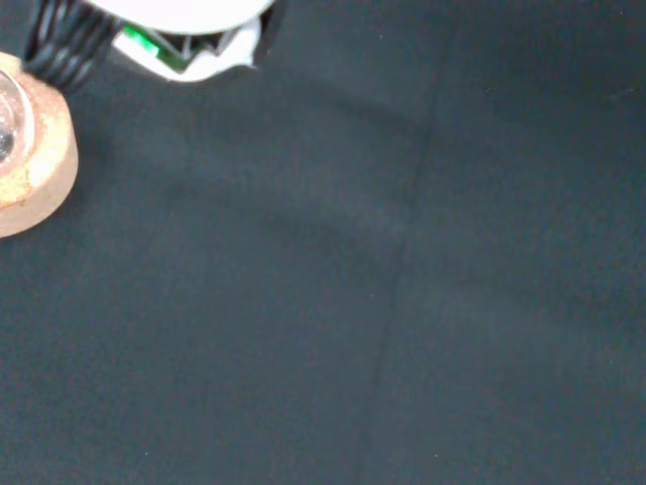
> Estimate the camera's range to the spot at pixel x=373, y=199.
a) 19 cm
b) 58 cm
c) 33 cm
c
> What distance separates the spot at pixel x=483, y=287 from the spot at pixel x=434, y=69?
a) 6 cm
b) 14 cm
b
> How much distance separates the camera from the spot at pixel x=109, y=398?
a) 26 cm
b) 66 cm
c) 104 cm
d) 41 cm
a
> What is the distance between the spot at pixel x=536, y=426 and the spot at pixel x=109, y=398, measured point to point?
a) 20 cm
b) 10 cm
a
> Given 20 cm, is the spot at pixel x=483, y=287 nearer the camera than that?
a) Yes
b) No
b
